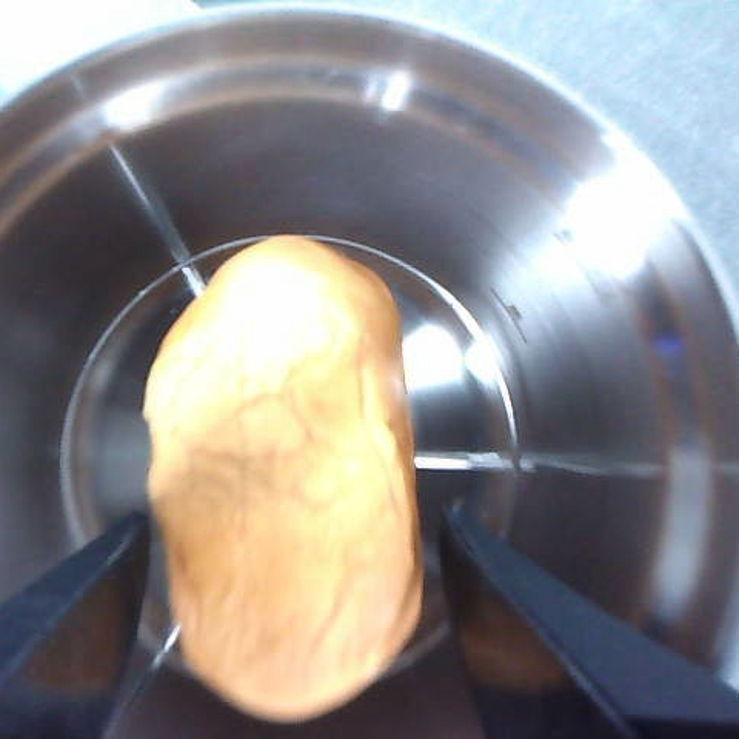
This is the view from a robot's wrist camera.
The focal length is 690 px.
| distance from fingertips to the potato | 13 mm |
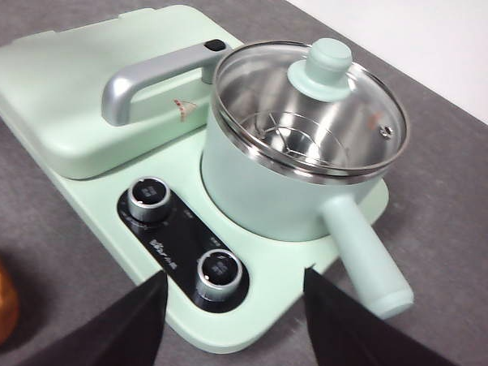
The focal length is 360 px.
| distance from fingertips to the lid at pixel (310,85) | 188 mm |
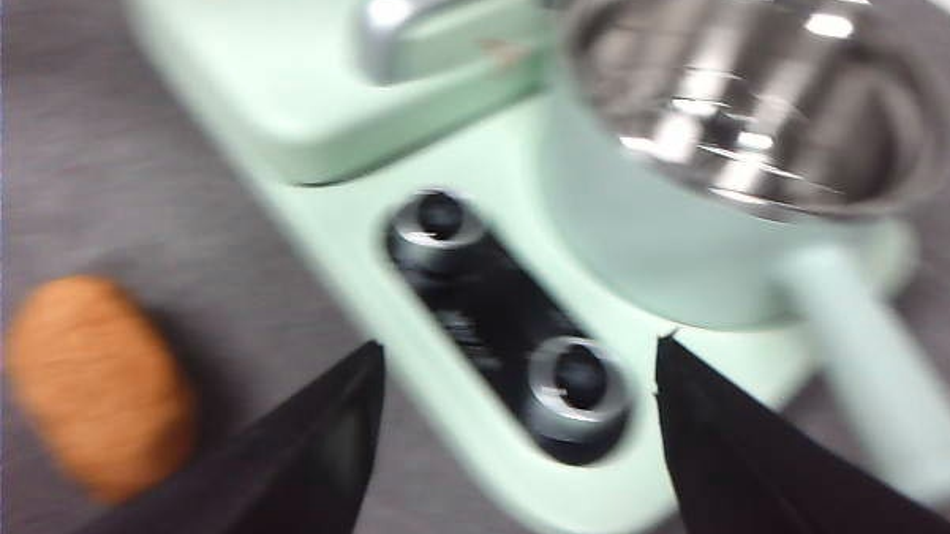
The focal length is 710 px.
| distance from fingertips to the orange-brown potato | 208 mm |
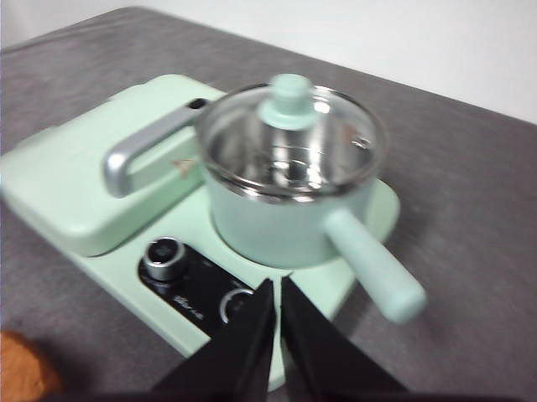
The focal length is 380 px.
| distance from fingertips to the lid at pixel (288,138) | 188 mm |
